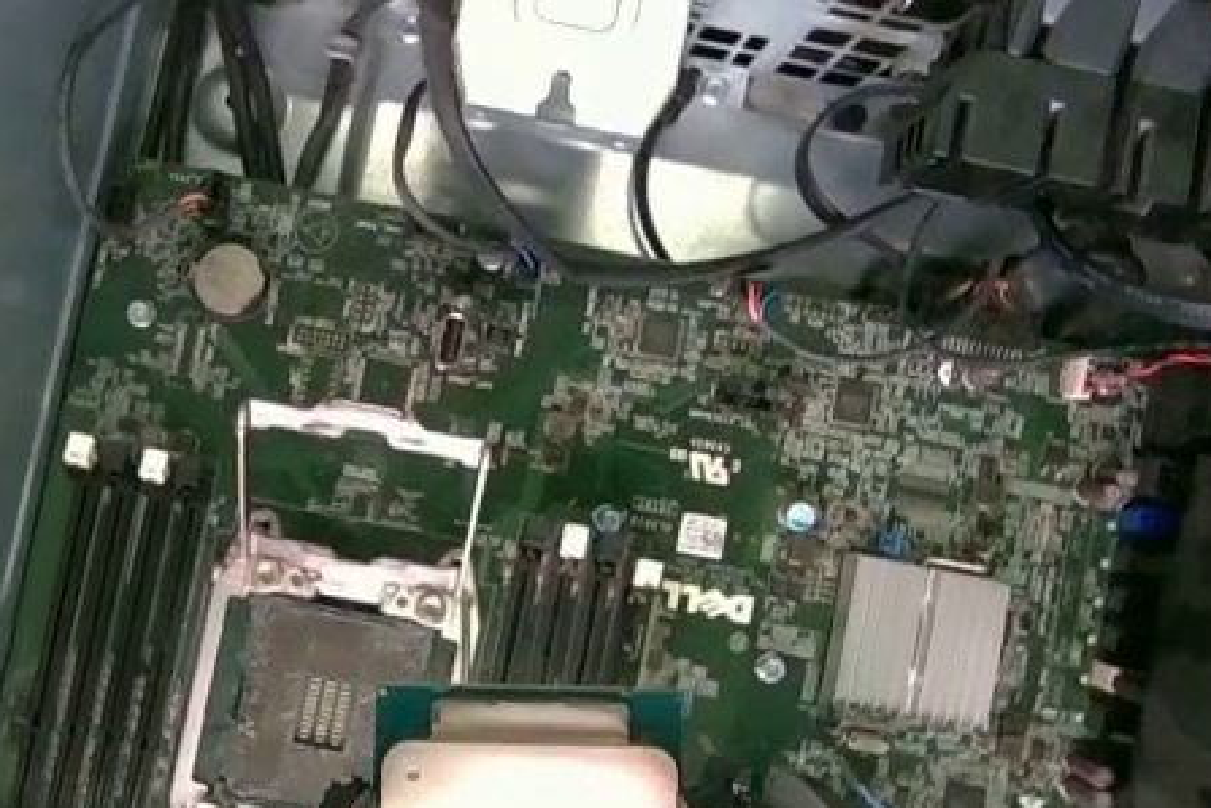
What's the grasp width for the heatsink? 4.7 centimetres or so.
